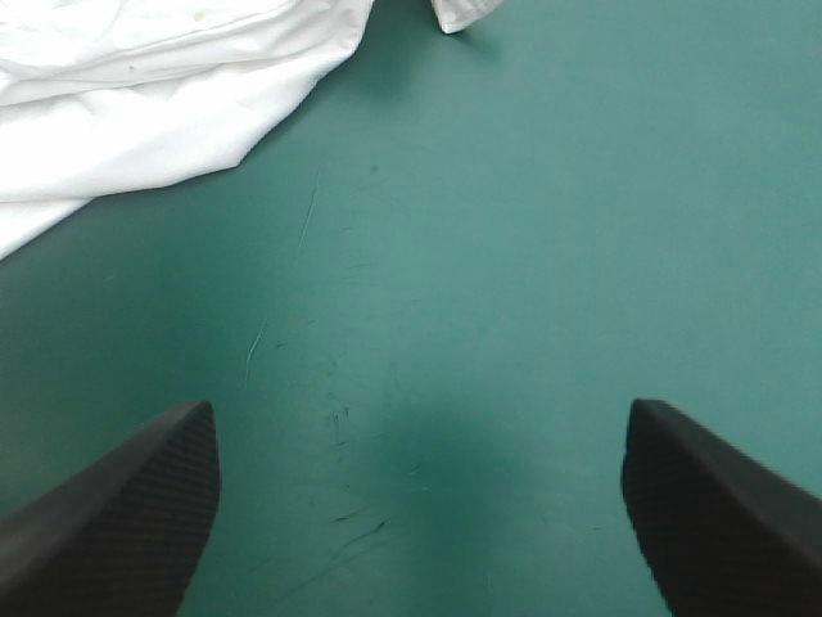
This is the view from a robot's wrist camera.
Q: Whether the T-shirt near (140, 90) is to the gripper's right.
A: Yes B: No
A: B: No
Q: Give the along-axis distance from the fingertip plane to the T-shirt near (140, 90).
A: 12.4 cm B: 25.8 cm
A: B: 25.8 cm
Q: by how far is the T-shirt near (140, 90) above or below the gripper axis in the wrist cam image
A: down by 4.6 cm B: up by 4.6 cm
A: B: up by 4.6 cm
